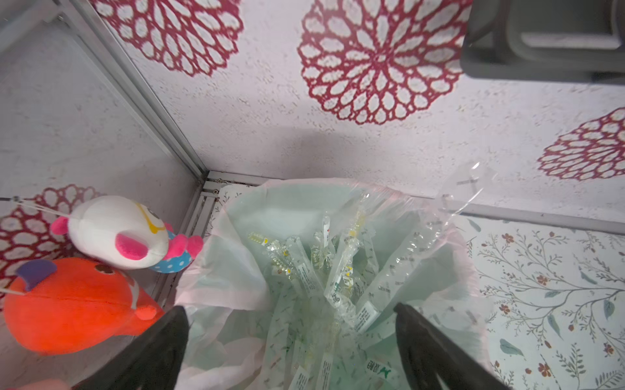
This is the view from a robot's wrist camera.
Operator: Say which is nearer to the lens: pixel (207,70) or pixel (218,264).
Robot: pixel (218,264)
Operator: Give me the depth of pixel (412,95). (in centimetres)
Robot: 30.4 cm
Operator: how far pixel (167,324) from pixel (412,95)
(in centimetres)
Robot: 35.1 cm
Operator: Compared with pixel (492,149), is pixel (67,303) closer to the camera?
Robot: yes
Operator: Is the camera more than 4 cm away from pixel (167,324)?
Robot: yes
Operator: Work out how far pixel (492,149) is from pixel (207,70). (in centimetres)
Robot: 46.8 cm
